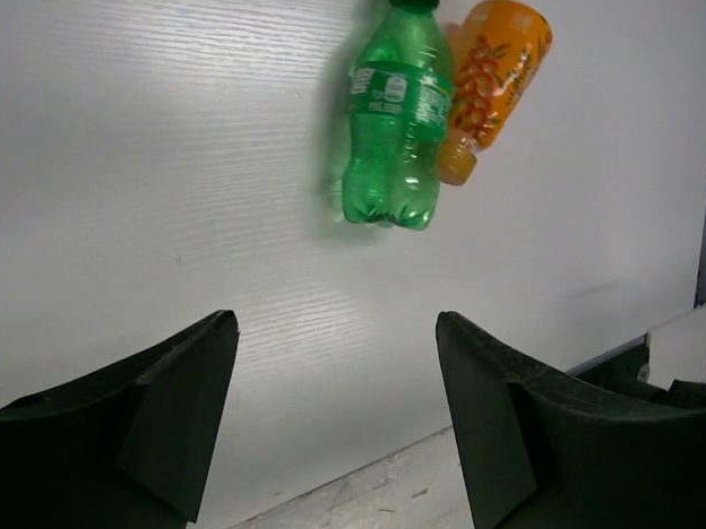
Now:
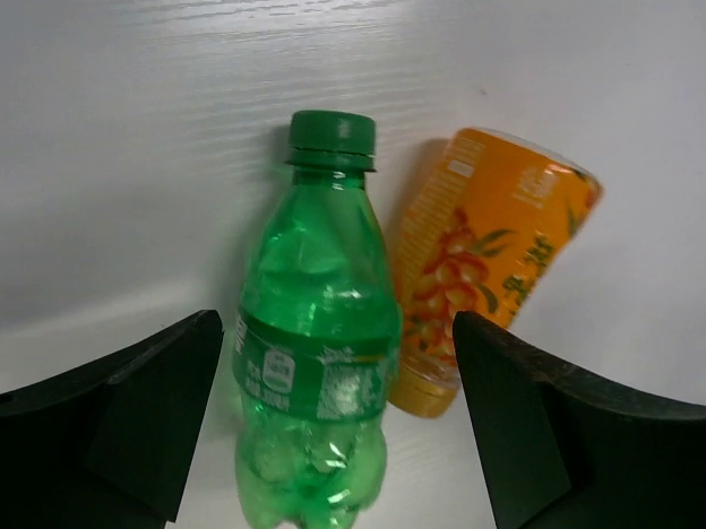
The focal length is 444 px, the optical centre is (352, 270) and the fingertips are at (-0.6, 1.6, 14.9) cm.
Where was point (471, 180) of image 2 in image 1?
[486, 21]
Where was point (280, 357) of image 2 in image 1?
[397, 80]
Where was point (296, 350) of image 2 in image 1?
[408, 75]
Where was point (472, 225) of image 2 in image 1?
[488, 42]
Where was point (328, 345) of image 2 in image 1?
[425, 73]
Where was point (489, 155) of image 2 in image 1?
[495, 7]
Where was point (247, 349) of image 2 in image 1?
[372, 84]
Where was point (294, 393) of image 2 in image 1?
[405, 102]
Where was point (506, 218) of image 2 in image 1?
[506, 38]
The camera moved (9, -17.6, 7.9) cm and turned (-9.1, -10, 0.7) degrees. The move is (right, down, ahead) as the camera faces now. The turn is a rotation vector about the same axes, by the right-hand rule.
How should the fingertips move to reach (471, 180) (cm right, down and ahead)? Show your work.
In image 1: (486, 21)
Lens distortion: small
Without the rotation = (486, 21) rotated by (9.1, 10, -0.7) degrees = (595, -110)
Disparity in y = -110 - 180 = -290 px
Pixels from centre = -110 - 270 = -380 px
Depth = (focal length * move down - pixels from centre * move ahead) / disparity = (444 * (-17.6) - (-380) * 7.9) / (-290) = (-7814.4 - (-3002)) / (-290) = -4812.4 / (-290) = 16.6 cm
Right of the camera = (x - centre x) * depth / focal length = (471 - 352) * 16.6 / 444 = 4.4 cm
Down from the camera = (y - centre y) * depth / focal length = (180 - 270) * 16.6 / 444 = -3.4 cm
From the fingertips = (right, down, depth) - fingertips = (4.4, -3.4, 16.6) - (-0.6, 1.6, 14.9) = (5.0, -5.0, 1.7) cm
Is that point where the fingertips would close? no
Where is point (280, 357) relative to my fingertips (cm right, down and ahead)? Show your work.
In image 1: (397, 80)
Lens distortion: small
Without the rotation = (397, 80) rotated by (9.1, 10, -0.7) degrees = (482, -20)
Disparity in y = -20 - 357 = -377 px
Pixels from centre = -20 - 270 = -290 px
Depth = (focal length * move down - pixels from centre * move ahead) / disparity = (444 * (-17.6) - (-290) * 7.9) / (-377) = (-7814.4 - (-2291)) / (-377) = -5523.4 / (-377) = 14.7 cm
Right of the camera = (x - centre x) * depth / focal length = (280 - 352) * 14.7 / 444 = -2.4 cm
Down from the camera = (y - centre y) * depth / focal length = (357 - 270) * 14.7 / 444 = 2.9 cm
From the fingertips = (right, down, depth) - fingertips = (-2.4, 2.9, 14.7) - (-0.6, 1.6, 14.9) = (-1.8, 1.3, -0.2) cm
Is that point where the fingertips would close? yes
